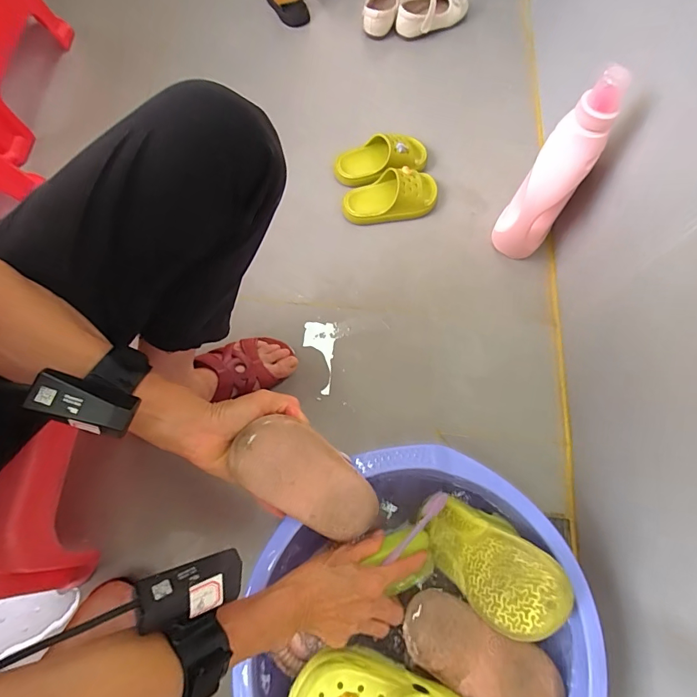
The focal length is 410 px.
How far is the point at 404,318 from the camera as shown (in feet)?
2.222

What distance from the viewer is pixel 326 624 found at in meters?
0.401

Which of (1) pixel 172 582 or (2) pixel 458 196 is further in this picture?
(2) pixel 458 196

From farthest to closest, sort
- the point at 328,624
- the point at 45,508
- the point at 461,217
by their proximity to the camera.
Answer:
the point at 461,217, the point at 45,508, the point at 328,624

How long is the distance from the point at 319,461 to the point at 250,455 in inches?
2.58

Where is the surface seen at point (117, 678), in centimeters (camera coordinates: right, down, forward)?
(-14.2, 20.3, 27.8)

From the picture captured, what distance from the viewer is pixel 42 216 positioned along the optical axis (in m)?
0.344

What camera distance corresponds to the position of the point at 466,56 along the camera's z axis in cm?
85.1

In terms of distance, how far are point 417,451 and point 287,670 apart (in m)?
0.245

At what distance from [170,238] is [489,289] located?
1.697 ft

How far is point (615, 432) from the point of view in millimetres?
472

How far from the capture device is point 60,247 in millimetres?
356

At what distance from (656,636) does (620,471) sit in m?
0.154

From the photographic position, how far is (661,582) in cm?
40.8

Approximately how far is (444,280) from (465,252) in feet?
0.234

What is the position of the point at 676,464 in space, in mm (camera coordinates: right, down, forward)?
(327, 115, 401)

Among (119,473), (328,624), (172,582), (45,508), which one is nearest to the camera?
(172,582)

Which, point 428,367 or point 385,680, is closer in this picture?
point 385,680

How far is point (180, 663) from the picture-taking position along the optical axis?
307mm

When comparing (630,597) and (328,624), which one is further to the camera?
(630,597)

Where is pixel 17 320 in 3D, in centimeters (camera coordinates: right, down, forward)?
(-25.1, -2.3, 32.8)

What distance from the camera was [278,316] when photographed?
2.251 feet

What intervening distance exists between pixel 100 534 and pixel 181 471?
124mm
